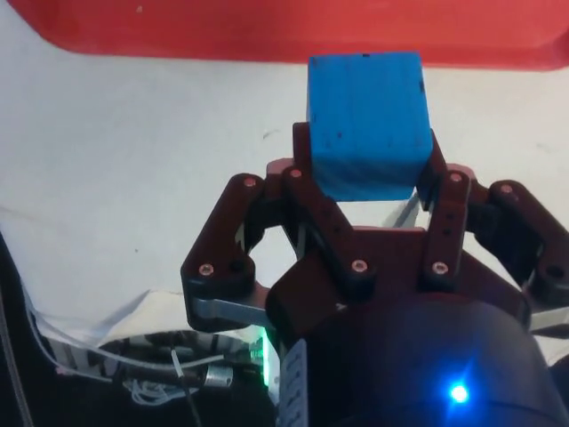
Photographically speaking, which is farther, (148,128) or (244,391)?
(244,391)

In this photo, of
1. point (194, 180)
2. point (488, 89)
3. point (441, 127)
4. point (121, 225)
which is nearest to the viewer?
point (488, 89)

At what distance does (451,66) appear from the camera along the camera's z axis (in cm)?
36.2

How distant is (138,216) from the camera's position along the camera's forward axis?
1.683ft

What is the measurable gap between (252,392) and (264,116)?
20.18 inches

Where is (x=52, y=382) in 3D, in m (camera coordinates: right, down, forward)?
(-0.366, 0.250, 0.853)

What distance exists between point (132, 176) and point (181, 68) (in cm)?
12.8

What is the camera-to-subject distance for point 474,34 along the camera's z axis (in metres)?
0.358

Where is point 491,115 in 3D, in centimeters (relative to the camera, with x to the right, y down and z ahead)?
(16.0, -8.4, 42.5)

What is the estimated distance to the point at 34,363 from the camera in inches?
33.60

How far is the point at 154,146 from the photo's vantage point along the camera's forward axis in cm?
43.6

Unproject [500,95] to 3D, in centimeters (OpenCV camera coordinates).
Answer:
(16.1, -9.6, 40.9)

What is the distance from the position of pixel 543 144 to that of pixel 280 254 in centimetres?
27.3

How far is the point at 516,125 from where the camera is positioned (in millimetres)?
437

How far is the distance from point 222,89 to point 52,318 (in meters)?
0.427

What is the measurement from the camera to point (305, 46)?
356 millimetres

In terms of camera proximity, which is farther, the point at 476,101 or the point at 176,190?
the point at 176,190

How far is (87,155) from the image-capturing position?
1.446 feet

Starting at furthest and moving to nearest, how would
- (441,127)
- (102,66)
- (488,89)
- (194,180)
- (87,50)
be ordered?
(194,180), (441,127), (488,89), (102,66), (87,50)

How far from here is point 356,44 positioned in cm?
35.9

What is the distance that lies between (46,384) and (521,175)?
74.9 centimetres

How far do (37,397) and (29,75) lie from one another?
2.087 ft

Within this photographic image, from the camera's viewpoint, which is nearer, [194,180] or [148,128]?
[148,128]
